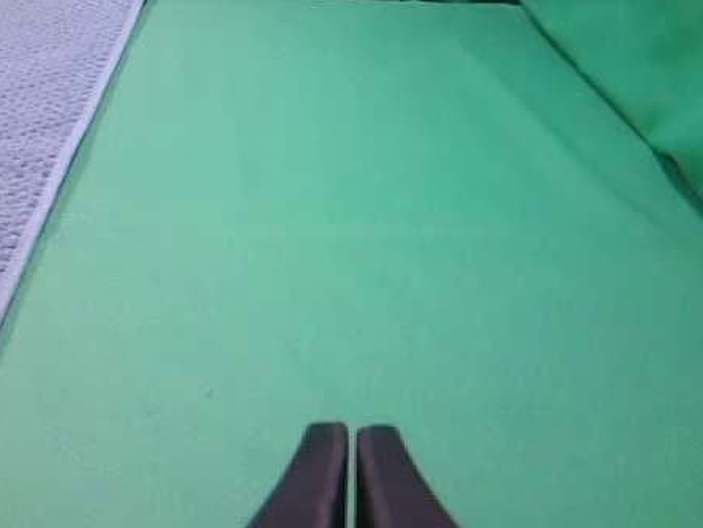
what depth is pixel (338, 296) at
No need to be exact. approximately 14 in
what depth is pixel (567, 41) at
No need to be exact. approximately 23 in
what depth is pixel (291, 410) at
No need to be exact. approximately 12 in
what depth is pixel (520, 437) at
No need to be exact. approximately 12 in
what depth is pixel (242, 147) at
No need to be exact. approximately 18 in
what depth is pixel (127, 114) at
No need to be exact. approximately 19 in
